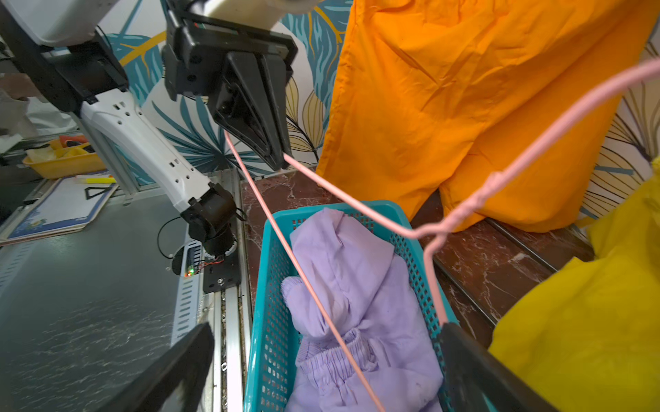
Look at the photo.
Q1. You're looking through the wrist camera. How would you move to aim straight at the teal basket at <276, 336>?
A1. left 7.2 cm, then down 22.4 cm

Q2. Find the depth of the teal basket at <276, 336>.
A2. 33.5 cm

